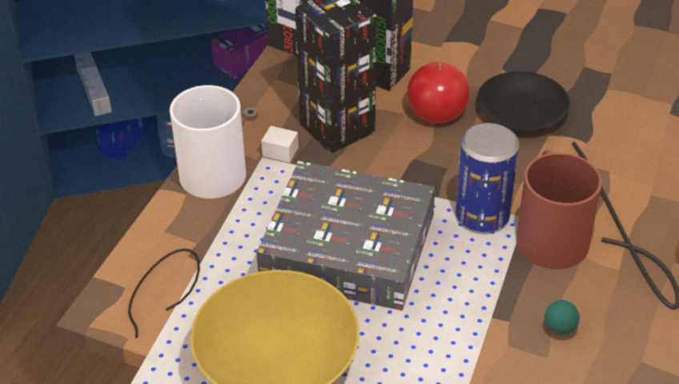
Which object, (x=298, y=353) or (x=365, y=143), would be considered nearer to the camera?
(x=298, y=353)

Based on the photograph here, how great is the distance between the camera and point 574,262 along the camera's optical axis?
4.588 feet

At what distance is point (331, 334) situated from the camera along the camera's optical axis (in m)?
1.314

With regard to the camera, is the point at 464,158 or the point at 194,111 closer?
the point at 464,158

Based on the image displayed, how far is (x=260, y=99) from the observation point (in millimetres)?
1627

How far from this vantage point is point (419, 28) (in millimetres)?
1738

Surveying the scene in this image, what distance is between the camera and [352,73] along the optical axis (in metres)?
1.480

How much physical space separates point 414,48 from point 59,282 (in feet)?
4.018

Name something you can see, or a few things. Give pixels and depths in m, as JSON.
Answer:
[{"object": "mug", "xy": [554, 222], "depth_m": 1.349}]

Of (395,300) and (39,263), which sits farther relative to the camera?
(39,263)

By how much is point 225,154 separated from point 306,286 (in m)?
0.212

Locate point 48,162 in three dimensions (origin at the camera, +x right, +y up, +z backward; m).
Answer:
(-0.676, 0.070, -2.813)

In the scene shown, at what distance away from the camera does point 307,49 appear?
1478 mm

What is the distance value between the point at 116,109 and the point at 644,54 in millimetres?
1382

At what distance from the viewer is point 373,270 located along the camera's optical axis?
4.384 ft

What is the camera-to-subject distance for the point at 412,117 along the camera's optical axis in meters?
1.597

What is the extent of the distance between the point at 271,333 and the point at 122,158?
64.22 inches

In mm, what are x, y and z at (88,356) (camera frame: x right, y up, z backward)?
(-513, -336, -2473)
